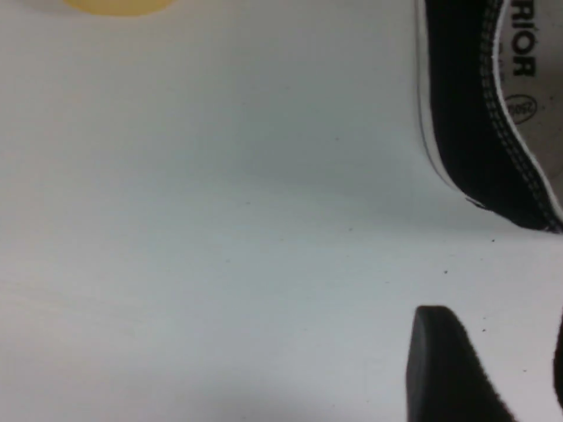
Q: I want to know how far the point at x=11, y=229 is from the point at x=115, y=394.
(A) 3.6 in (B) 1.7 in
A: (A) 3.6 in
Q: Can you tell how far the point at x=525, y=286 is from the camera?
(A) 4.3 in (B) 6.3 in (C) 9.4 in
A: (C) 9.4 in
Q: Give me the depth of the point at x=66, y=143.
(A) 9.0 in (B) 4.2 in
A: (A) 9.0 in
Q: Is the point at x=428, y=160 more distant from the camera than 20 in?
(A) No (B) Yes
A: (A) No
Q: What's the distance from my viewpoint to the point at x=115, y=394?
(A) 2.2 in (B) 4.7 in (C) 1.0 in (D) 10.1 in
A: (D) 10.1 in
